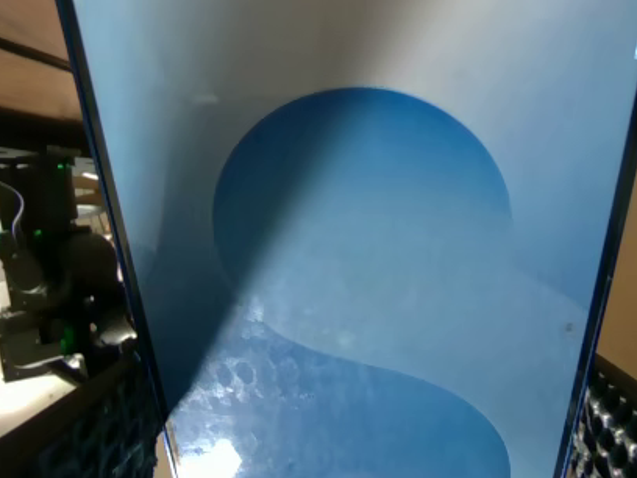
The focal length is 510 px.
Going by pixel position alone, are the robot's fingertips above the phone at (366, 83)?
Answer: No.
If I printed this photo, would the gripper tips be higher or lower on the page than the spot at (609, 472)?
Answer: The gripper tips are higher in the photo.
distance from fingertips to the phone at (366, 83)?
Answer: It's 0.056 meters.
